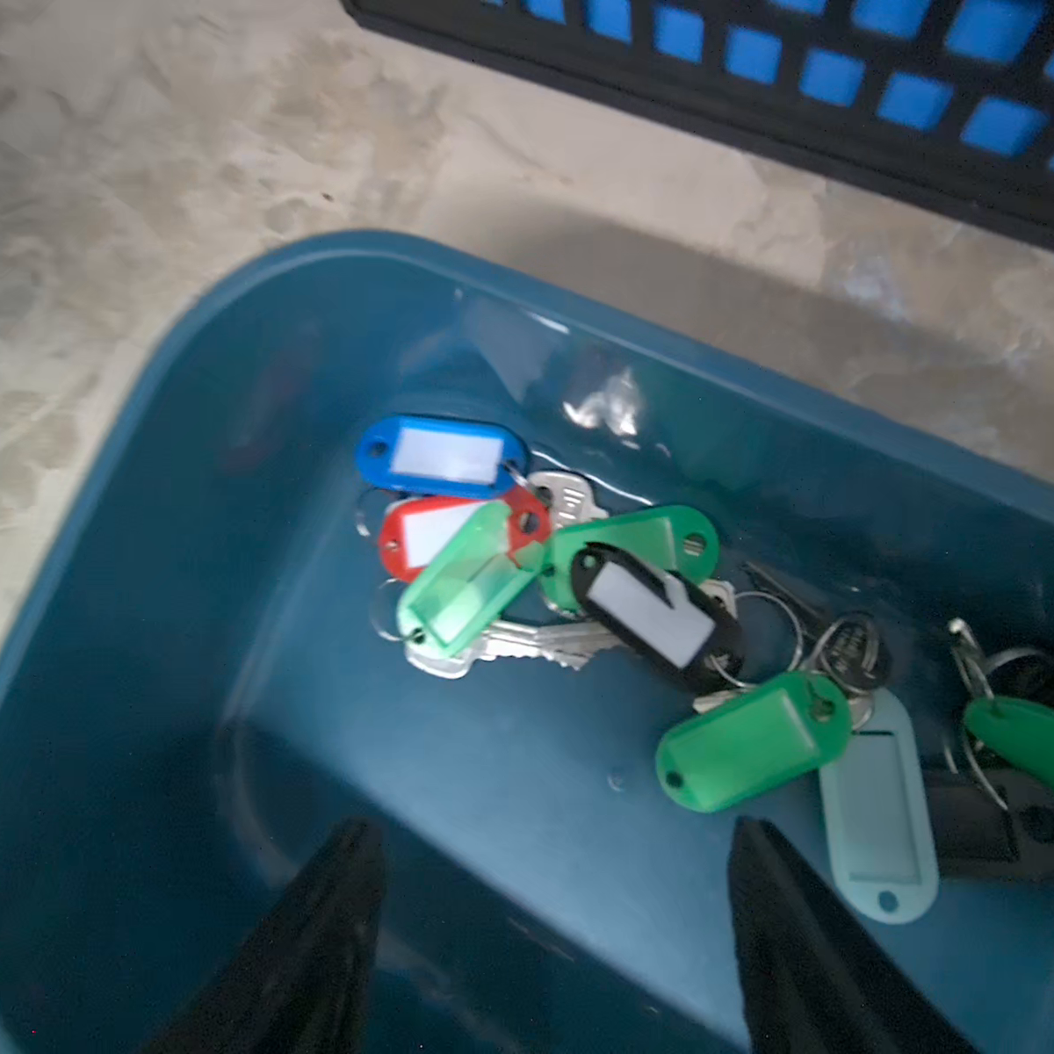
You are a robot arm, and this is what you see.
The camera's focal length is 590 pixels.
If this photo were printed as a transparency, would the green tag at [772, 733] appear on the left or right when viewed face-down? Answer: left
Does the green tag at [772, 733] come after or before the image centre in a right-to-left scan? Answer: before
